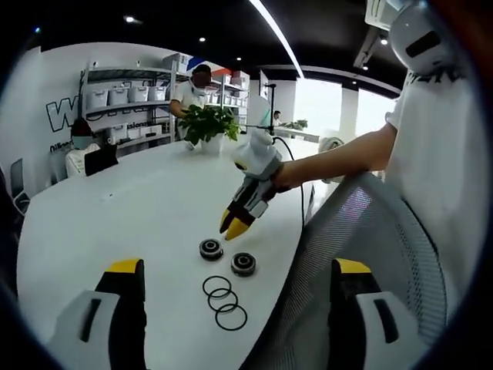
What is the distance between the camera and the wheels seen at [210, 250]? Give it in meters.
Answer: The camera is 0.269 m from the wheels seen at [210, 250].
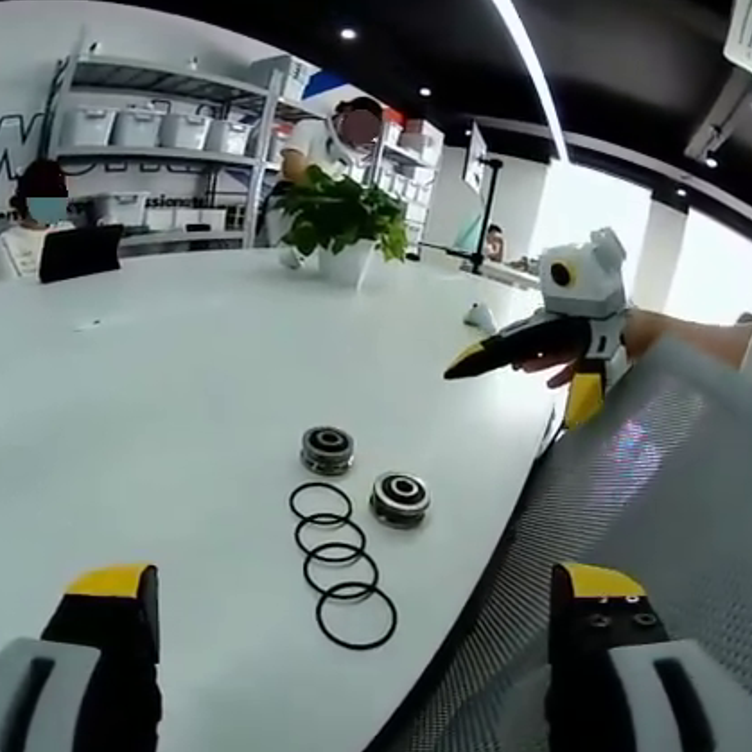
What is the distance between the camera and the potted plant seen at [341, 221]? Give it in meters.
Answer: The camera is 0.856 m from the potted plant seen at [341, 221].
